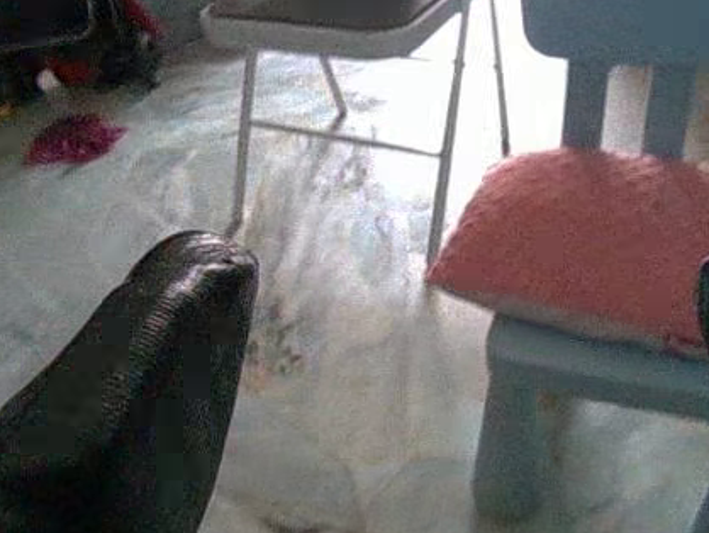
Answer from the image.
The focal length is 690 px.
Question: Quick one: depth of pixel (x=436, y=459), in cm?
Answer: 87.6

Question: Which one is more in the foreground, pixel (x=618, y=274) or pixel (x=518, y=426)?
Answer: pixel (x=618, y=274)

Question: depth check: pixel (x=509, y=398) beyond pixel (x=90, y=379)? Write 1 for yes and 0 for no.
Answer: 1

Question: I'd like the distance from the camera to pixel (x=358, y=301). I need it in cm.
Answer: 109.1

